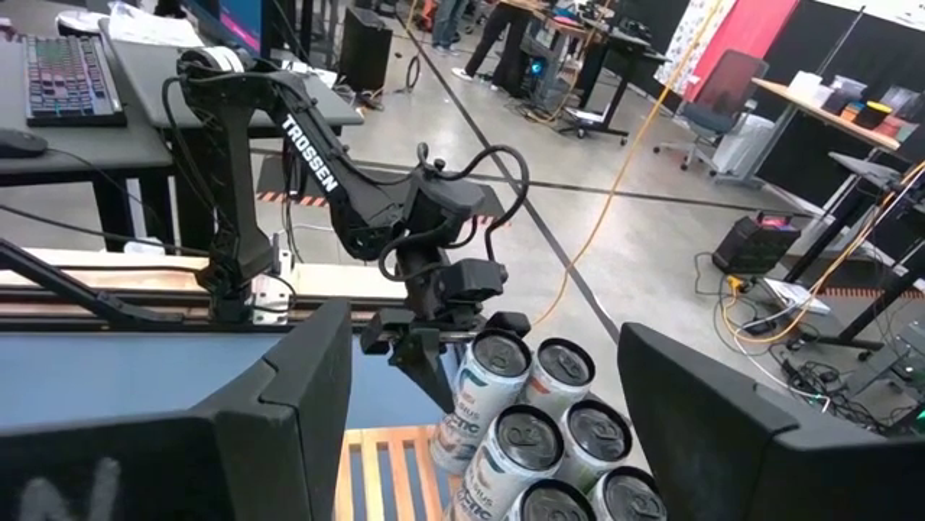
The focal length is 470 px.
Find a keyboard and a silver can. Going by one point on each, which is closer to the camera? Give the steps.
Keyboard: pixel (72, 96), depth: about 94.2 cm
Silver can: pixel (560, 378), depth: about 39.3 cm
Compare the depths: 39.3 < 94.2
Answer: silver can
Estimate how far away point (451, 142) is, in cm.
368.3
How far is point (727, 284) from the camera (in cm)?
306.1
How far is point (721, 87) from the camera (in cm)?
454.3
